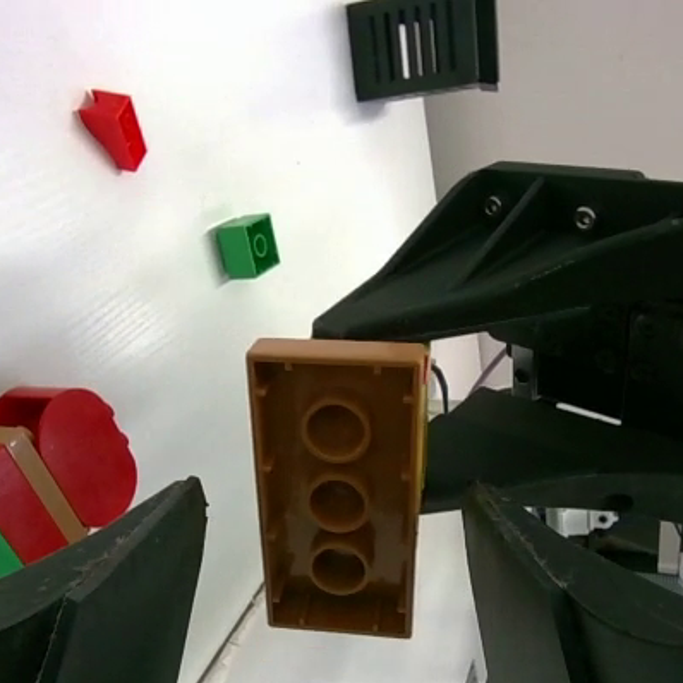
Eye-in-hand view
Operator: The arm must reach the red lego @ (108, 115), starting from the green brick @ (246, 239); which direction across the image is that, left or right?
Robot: Left.
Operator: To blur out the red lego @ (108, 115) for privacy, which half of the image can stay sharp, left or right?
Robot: Right.
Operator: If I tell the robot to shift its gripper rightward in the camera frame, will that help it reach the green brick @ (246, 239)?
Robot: No.
